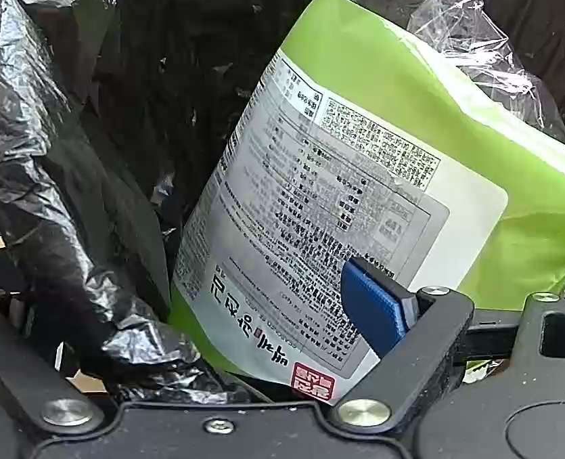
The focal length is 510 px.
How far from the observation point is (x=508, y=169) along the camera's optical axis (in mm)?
135

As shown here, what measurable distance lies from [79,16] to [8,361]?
88mm

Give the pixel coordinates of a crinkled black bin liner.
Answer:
(99, 97)

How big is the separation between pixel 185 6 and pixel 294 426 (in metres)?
0.195

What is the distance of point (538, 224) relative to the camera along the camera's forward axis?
134 mm

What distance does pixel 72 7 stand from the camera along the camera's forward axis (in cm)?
10.9

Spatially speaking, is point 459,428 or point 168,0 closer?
point 459,428

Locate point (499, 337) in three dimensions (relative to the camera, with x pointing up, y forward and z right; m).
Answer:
(-0.024, 0.097, 0.045)

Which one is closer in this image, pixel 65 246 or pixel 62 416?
pixel 62 416

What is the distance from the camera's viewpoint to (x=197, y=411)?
6.5 centimetres

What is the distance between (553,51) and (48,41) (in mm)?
239

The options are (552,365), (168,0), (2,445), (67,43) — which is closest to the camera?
(2,445)

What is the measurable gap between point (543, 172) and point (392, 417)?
3.83 inches

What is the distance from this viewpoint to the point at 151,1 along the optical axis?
0.181 metres

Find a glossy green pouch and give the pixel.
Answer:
[392,178]

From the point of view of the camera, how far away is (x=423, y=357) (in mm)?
80

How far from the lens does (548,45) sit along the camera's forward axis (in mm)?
226

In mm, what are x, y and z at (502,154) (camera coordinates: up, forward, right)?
(19, 135, 64)

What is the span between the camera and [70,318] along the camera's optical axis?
0.272ft
